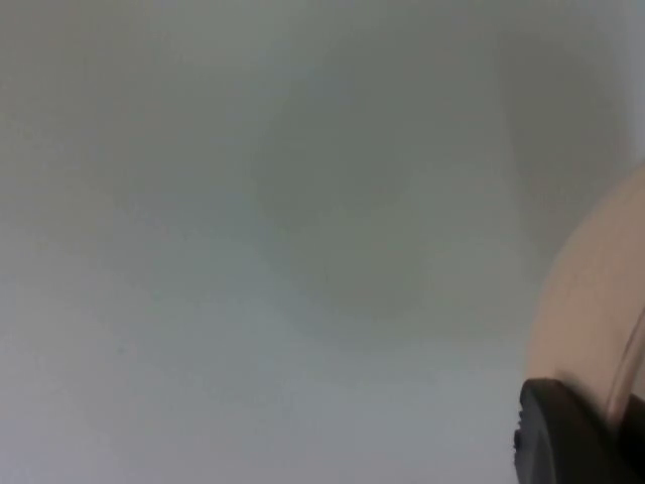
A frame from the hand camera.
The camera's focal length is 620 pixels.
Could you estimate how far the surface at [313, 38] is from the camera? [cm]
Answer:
Approximately 21.9 cm
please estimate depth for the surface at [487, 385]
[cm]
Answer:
Approximately 25.2 cm
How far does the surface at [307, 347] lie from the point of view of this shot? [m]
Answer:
Approximately 0.237 m
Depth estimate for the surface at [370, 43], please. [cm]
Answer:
Approximately 22.3 cm
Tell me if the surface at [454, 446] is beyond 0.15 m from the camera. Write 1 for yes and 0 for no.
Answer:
1
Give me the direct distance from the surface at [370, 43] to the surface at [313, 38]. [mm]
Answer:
Approximately 20 mm
